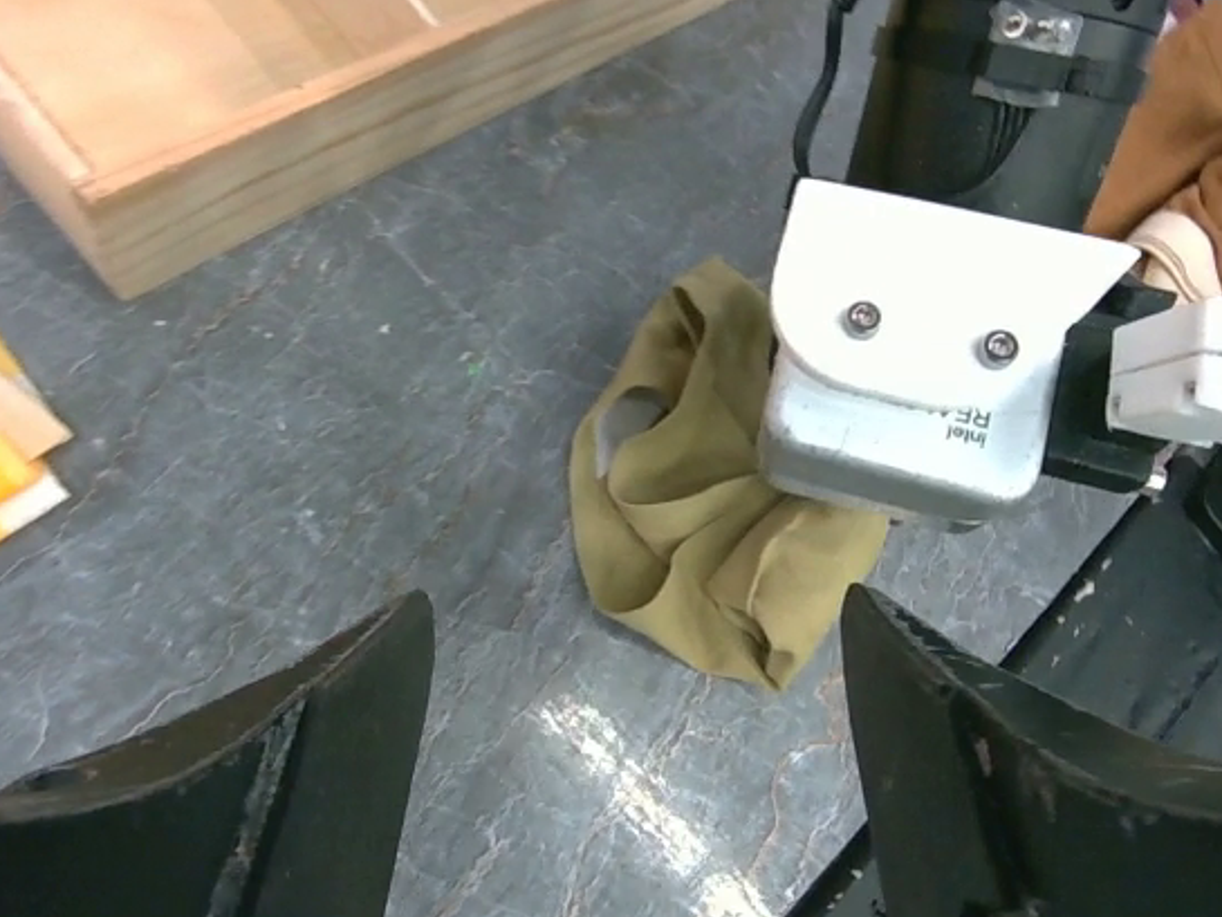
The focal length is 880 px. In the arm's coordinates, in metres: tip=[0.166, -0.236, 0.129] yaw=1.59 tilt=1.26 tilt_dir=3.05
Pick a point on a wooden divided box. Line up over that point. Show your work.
Wooden divided box: pixel (173, 108)
Where the gripper would land: (503, 710)
Gap right in the image ~ -0.116 m
Gap up in the image ~ 0.175 m
Image right, in the arm's axes = (cos(yaw), sin(yaw)) = (cos(1.59), sin(1.59)) = (-0.019, 1.000)
Image up, in the arm's axes = (-sin(yaw), cos(yaw)) = (-1.000, -0.019)
Move = gap right * image right + gap up * image up = -0.116 * (-0.019, 1.000) + 0.175 * (-1.000, -0.019) = (-0.173, -0.119) m
Target = tip + move = (0.166, -0.236) + (-0.173, -0.119) = (-0.007, -0.355) m
Distance to move = sqrt((-0.173)**2 + (-0.119)**2) = 0.210 m
Lined up already (within 0.02 m)? 0.210 >= 0.02, so no
